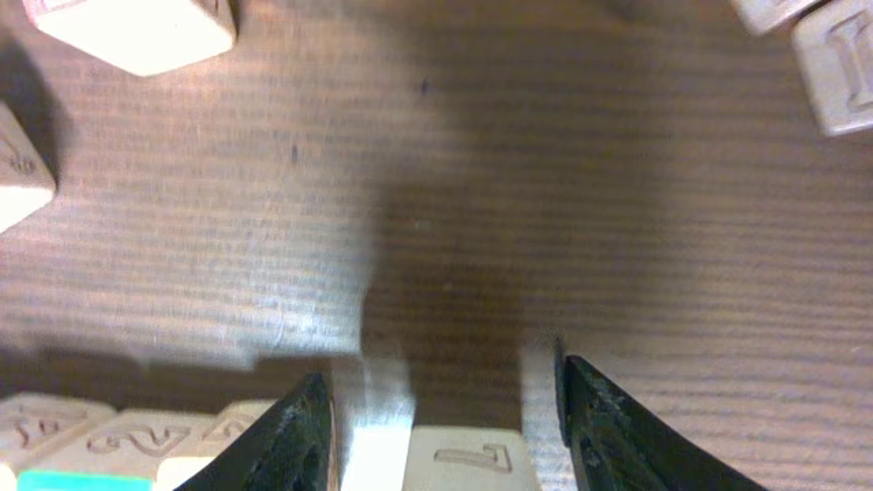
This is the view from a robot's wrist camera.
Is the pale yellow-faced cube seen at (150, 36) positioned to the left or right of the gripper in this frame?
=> Left
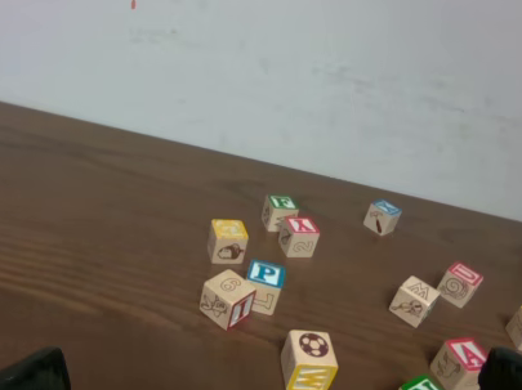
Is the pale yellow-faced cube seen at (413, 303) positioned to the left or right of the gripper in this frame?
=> Right
